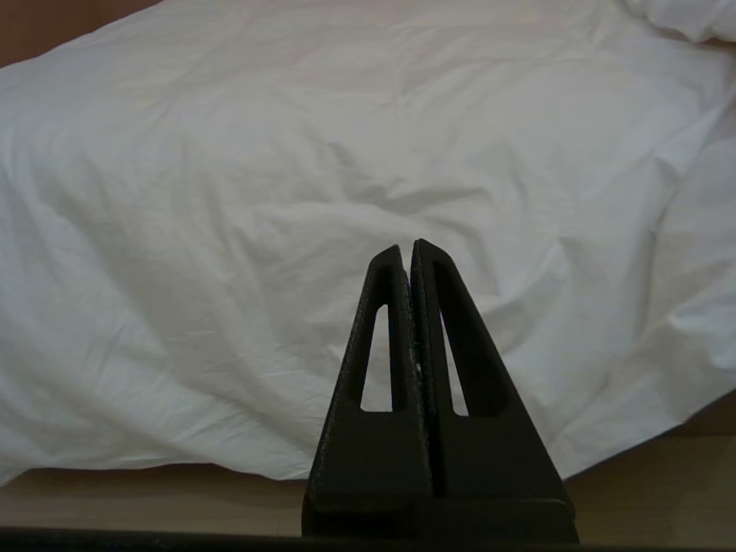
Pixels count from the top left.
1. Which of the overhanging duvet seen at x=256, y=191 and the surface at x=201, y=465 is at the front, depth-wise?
the overhanging duvet seen at x=256, y=191
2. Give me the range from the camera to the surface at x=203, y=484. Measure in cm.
80.0 cm
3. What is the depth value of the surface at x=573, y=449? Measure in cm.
45.4 cm
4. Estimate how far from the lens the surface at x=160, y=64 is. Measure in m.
0.744 m
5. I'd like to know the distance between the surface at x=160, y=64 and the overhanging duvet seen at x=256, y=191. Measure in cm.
37.4 cm
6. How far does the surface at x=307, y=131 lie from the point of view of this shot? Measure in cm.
53.3 cm
